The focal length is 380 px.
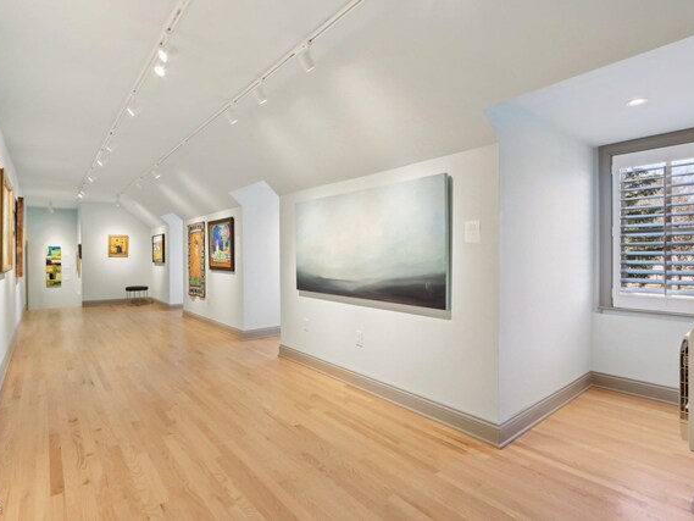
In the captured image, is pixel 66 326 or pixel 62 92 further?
pixel 66 326

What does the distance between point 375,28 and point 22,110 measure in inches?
154

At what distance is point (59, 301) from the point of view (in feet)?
35.7

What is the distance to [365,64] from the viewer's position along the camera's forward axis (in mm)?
2632

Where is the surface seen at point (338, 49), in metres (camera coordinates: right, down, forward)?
(-0.06, -1.41, 2.57)

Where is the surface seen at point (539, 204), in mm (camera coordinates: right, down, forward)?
(1588, -463, 3227)

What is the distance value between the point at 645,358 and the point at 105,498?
4499 millimetres

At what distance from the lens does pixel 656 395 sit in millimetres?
3640

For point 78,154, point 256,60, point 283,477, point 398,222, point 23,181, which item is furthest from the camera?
point 23,181

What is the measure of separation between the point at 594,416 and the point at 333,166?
3235 millimetres

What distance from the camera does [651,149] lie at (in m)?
3.68

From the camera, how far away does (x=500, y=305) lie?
280cm

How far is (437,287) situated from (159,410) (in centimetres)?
267

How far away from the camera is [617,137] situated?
12.2 feet

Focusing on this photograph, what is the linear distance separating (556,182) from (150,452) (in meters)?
3.89

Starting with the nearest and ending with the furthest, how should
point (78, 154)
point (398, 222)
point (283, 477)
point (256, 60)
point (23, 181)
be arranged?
point (283, 477), point (256, 60), point (398, 222), point (78, 154), point (23, 181)

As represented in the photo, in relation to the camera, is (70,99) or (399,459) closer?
(399,459)

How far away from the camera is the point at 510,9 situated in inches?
77.1

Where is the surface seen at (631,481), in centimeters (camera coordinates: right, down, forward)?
(171, 133, 237)

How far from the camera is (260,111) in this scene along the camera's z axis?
3.65 m

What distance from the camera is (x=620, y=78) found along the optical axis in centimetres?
254

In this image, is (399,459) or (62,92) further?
(62,92)

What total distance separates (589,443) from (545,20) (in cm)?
277
